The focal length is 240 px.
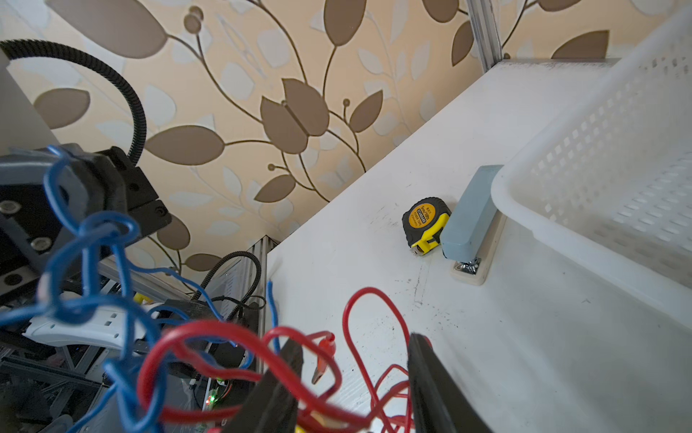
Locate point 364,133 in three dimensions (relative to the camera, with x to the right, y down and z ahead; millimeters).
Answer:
(27, -184, 622)

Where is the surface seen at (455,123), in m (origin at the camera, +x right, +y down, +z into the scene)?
(0.211, -0.169, 0.508)

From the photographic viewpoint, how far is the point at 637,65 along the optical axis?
222 millimetres

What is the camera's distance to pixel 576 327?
21.3 centimetres

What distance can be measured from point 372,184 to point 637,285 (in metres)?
0.433

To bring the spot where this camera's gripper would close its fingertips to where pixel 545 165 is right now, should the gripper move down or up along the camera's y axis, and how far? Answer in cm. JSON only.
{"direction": "up", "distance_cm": 8.9}

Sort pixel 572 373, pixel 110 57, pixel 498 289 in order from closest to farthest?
1. pixel 572 373
2. pixel 498 289
3. pixel 110 57

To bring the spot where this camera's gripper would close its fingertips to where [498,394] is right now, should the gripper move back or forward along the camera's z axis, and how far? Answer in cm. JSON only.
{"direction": "forward", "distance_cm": 12.0}

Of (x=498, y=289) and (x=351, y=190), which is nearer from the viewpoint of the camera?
(x=498, y=289)

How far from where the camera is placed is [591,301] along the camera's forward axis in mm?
217

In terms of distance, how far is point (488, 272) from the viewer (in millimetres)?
283

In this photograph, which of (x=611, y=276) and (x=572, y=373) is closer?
(x=611, y=276)

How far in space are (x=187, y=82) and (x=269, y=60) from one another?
163 mm

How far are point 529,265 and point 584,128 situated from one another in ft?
0.444

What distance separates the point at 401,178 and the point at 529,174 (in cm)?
27.8

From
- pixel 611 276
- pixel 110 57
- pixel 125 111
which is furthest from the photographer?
pixel 125 111

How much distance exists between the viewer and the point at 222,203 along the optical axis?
1.969 feet

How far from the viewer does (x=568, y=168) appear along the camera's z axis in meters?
0.234

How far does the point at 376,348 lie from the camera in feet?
0.990

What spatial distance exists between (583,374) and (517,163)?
0.556 ft

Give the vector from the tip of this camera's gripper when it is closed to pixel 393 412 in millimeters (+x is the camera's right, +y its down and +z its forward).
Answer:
(40, 143, 154)

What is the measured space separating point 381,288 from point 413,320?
0.069 metres

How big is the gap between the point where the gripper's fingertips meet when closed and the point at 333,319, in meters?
0.294

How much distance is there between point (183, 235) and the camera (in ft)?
2.004

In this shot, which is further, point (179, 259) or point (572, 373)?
point (179, 259)

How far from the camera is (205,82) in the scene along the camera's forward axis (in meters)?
0.482

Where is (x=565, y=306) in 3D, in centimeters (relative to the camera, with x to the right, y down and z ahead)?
(19.6, 8.4, 22.6)
